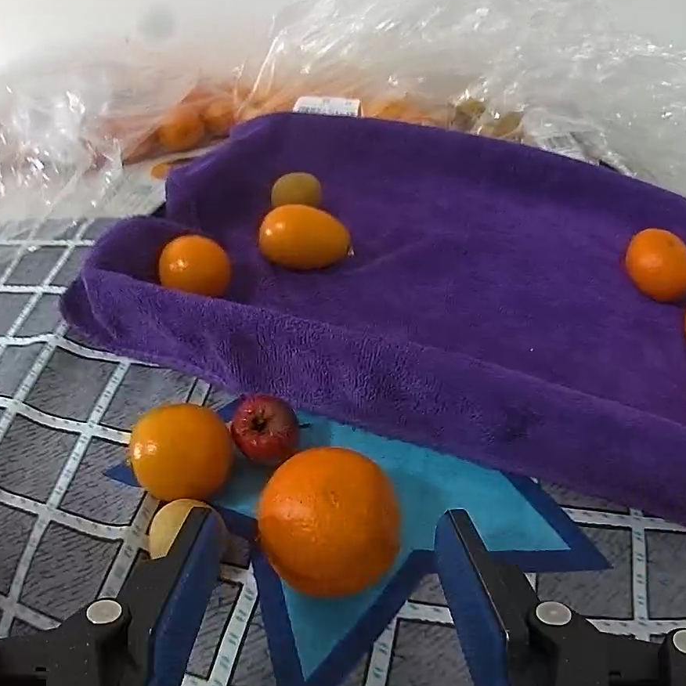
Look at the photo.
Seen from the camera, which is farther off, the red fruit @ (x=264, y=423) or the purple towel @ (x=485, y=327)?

The farther one is the purple towel.

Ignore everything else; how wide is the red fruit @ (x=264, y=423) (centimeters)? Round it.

Just about 2cm.

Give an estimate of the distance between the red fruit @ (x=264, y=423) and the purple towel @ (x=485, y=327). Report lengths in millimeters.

About 104mm apart.

